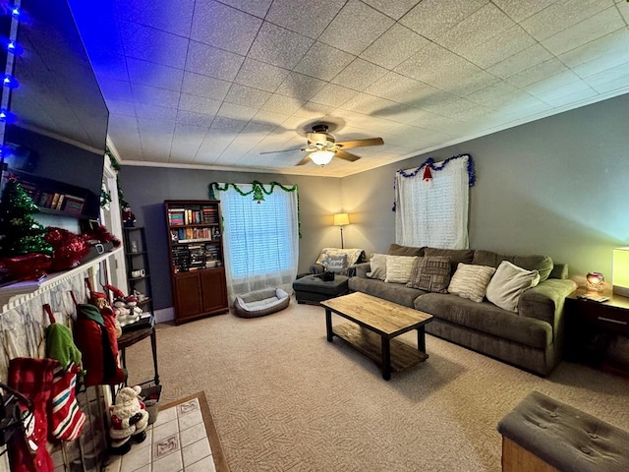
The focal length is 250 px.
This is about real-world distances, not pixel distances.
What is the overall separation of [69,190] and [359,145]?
2326 mm

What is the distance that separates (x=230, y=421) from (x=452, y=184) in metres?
3.85

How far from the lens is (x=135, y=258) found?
378 centimetres

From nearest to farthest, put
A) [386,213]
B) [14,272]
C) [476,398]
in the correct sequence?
1. [14,272]
2. [476,398]
3. [386,213]

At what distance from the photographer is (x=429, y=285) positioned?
3283 mm

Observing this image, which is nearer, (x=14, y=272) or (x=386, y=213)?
(x=14, y=272)

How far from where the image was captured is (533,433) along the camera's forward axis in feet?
3.89

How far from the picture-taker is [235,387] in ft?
7.41

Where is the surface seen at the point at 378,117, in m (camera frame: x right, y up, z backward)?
(0.65, 1.20, -2.58)

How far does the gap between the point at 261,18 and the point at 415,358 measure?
2.81m

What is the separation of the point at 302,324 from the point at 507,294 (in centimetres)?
242

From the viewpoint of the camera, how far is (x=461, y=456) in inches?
59.4

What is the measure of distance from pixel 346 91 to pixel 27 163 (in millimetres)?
1922

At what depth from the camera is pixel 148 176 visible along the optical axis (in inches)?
151

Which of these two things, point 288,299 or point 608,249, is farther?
point 288,299

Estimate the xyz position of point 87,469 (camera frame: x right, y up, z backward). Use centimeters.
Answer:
(-119, -123, -133)

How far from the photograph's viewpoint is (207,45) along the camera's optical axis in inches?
56.6

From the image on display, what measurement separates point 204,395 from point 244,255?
2710mm

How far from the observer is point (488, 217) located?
3373mm

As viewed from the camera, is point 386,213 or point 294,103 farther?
point 386,213

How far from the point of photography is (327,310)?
2938 mm

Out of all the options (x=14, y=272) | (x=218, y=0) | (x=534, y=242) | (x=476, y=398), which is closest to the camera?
(x=14, y=272)

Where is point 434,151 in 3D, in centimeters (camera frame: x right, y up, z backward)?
(185, 129, -390)
